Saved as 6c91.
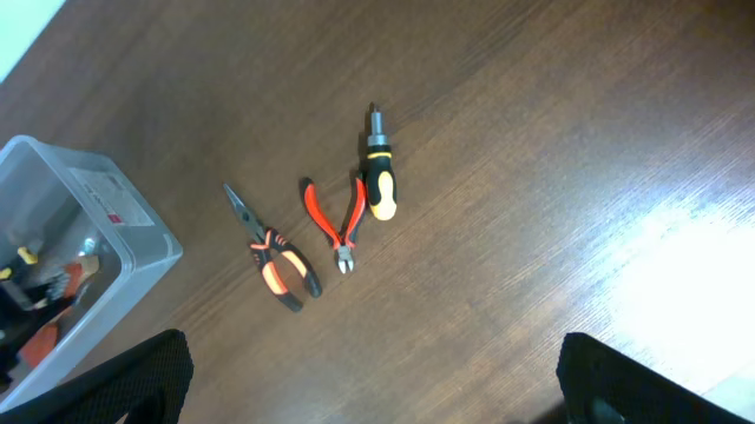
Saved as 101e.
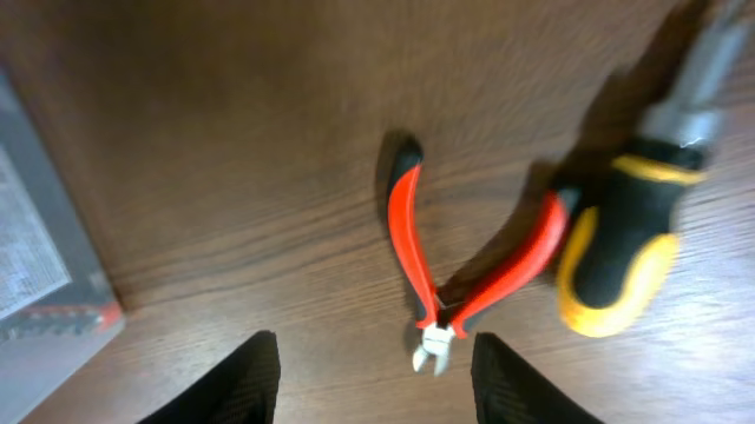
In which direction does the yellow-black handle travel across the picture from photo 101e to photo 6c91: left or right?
Left
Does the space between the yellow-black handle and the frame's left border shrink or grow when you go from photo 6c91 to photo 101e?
Grow
